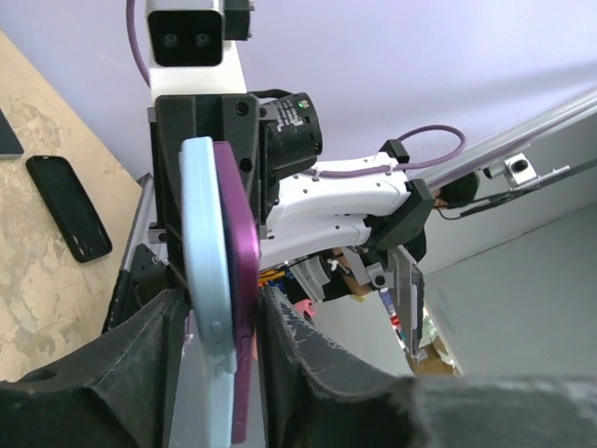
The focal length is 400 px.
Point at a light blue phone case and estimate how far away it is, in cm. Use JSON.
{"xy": [207, 277], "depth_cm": 12.1}
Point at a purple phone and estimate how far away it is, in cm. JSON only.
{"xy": [240, 221], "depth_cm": 12.6}
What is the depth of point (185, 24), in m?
0.22
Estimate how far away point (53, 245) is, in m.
0.48
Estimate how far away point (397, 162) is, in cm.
47.4
